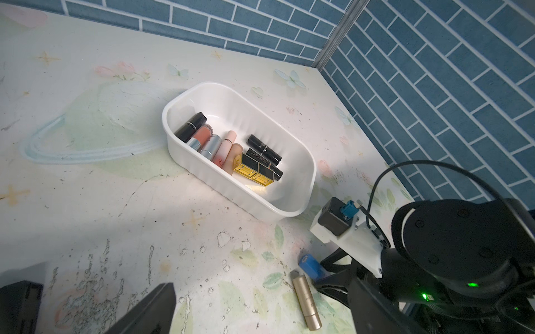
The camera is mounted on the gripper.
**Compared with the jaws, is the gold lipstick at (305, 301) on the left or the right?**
Right

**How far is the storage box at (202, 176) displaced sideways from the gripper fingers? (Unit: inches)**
3.5 inches left

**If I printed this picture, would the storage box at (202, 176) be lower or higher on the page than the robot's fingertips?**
Higher

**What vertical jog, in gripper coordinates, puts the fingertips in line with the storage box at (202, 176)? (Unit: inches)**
1.5 inches down

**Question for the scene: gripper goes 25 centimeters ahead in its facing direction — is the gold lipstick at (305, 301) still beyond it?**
No

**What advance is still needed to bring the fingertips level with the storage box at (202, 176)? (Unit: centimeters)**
19.3 centimeters

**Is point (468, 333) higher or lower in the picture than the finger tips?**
Lower

